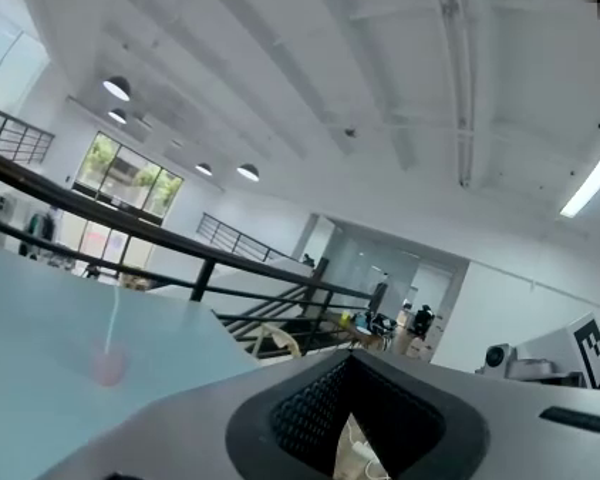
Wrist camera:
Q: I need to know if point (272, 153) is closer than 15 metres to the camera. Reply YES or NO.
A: YES
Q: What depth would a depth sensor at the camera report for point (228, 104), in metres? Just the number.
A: 4.75
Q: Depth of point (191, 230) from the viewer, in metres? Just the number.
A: 7.34
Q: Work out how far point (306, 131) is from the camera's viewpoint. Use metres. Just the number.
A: 4.71
